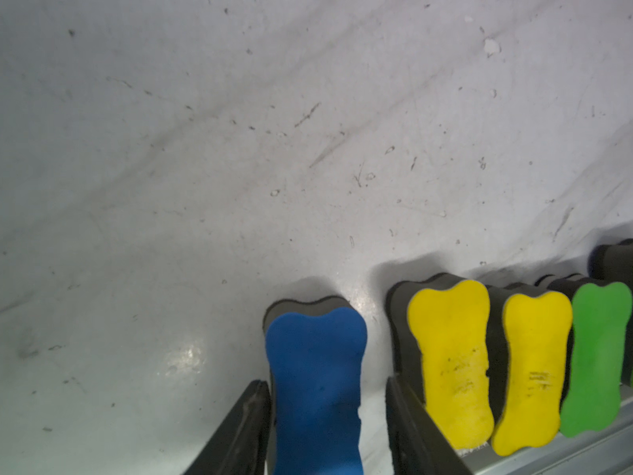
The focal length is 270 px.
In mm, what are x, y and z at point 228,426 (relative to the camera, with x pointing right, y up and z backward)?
(-23, -48, -71)

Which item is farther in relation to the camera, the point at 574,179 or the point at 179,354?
the point at 574,179

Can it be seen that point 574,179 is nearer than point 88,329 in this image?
No

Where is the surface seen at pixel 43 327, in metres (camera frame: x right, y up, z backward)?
(-0.091, -0.028, -0.090)

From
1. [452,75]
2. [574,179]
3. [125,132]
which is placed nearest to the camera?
[125,132]

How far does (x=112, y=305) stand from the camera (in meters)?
0.093

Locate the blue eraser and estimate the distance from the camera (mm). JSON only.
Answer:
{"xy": [315, 411], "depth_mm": 88}

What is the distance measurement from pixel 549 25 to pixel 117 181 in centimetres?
18.5

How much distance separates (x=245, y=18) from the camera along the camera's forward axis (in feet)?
0.299

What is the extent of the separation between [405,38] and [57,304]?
0.154m

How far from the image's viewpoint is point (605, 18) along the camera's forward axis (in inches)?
4.83

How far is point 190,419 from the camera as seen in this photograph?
0.104m

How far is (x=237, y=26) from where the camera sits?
9.1 centimetres

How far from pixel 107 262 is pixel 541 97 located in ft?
0.618

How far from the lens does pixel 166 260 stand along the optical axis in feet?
0.312

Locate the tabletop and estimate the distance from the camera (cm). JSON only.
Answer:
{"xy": [132, 205], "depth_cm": 9.1}

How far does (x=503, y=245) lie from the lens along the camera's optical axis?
0.126 m

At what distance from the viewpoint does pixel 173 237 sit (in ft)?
0.311

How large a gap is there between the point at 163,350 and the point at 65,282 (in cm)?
3.8
